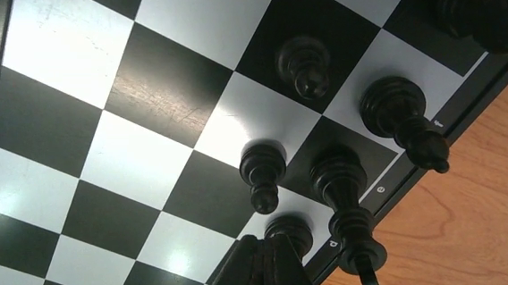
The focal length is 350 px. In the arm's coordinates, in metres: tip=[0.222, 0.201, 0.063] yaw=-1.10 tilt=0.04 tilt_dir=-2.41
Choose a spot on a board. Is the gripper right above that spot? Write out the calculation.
Board: at (84, 95)
Spot straight below the gripper: (267, 209)
Error right in the picture: about -0.057 m
Error up in the picture: about 0.033 m
Picture right, in the arm's axes = (cos(yaw), sin(yaw)) = (cos(-1.10), sin(-1.10)) = (0.454, -0.891)
Picture up, in the arm's axes = (-sin(yaw), cos(yaw)) = (0.891, 0.454)
Move = error right * picture right + error up * picture up = -0.057 * (0.454, -0.891) + 0.033 * (0.891, 0.454) = (0.004, 0.066) m
New position = tip + move = (0.222, 0.201) + (0.004, 0.066) = (0.226, 0.267) m
Distance to move = sqrt(0.004^2 + 0.066^2) = 0.066 m
Lined up (within 0.02 m)? 0.066 >= 0.02, so no
